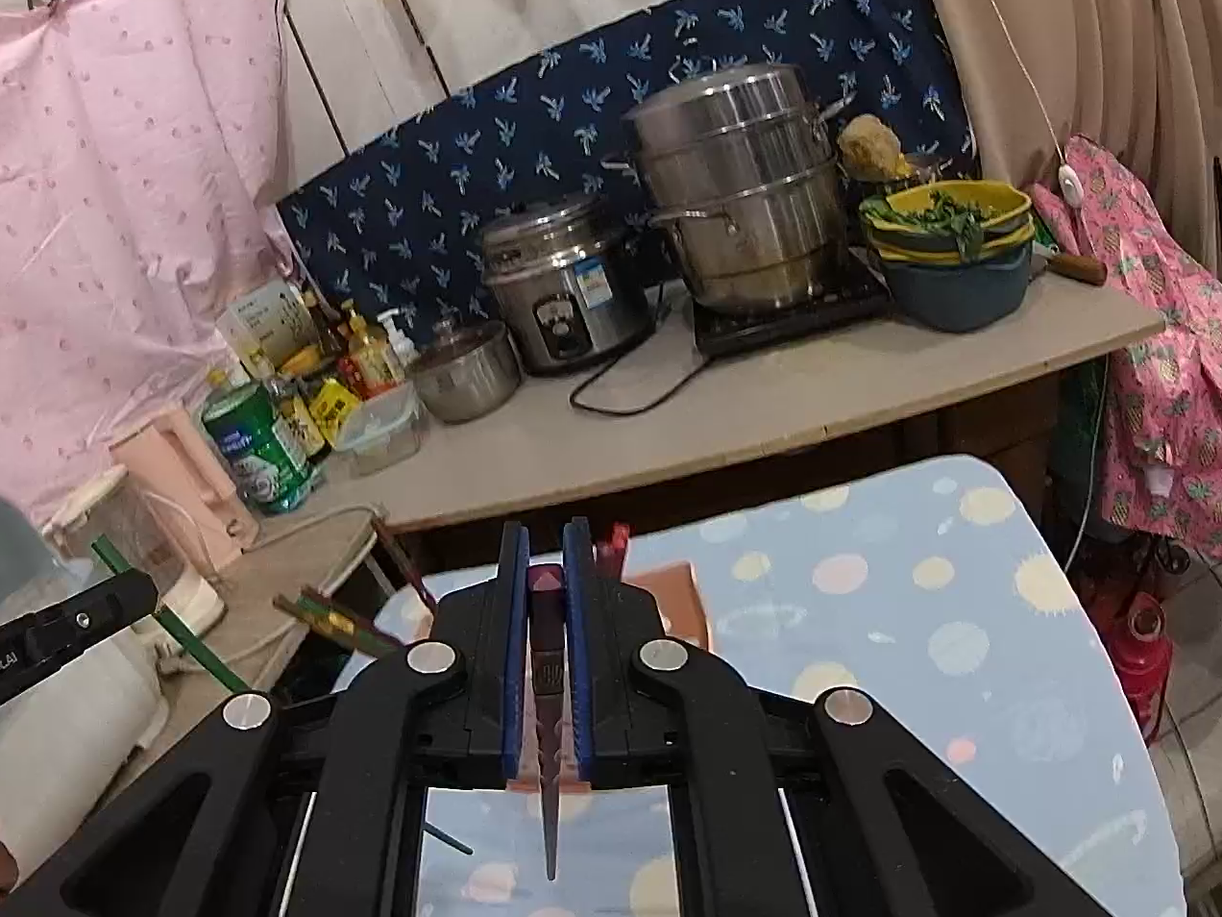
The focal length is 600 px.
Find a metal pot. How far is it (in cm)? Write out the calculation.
Position in the image: (466, 375)
Endpoints: (414, 384), (513, 351)
Span in pixels = √((513 - 414)² + (384 - 351)²) = 104 px
Real span ≈ 17.3 cm
Distance = focal length · real span / span in pixels = 600 · 17.3 / 104 = 99.8 cm
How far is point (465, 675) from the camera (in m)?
0.074
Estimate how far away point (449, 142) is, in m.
1.102
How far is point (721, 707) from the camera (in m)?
0.063
